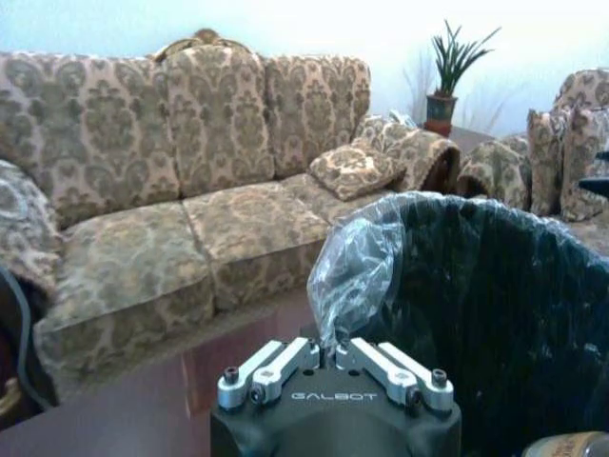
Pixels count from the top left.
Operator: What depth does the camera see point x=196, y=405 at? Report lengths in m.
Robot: 0.64
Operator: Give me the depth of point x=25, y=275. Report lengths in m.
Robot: 0.91
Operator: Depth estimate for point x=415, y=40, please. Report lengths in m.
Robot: 2.58
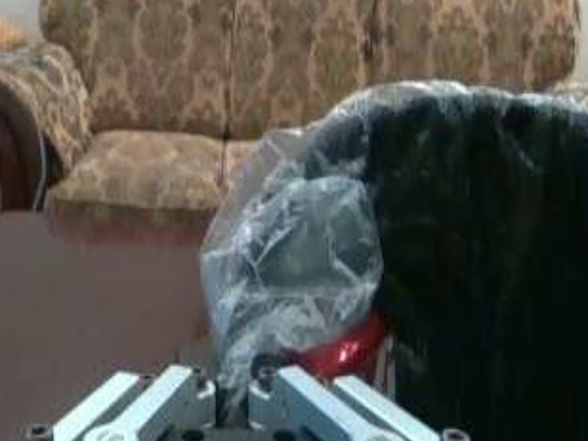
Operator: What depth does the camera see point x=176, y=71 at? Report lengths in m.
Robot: 2.25
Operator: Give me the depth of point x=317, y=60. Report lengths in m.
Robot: 2.31
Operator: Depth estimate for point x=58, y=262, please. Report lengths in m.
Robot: 1.16
